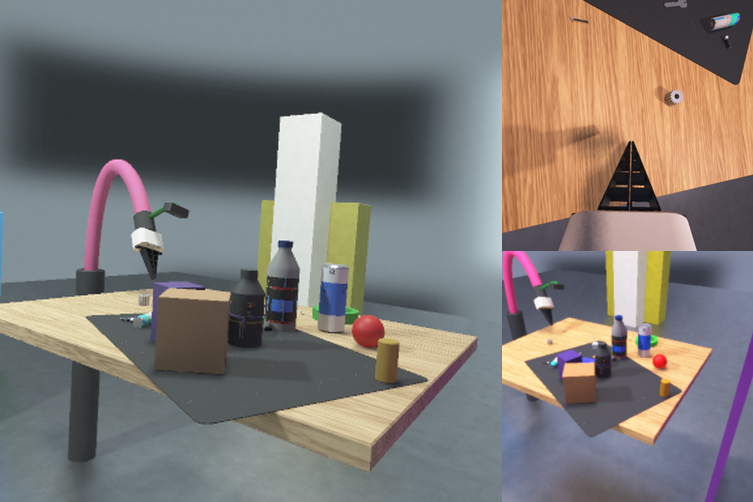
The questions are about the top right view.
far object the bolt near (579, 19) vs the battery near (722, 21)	The battery
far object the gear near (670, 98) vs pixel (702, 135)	Pixel (702, 135)
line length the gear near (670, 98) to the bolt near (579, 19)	8 inches
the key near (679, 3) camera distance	9 inches
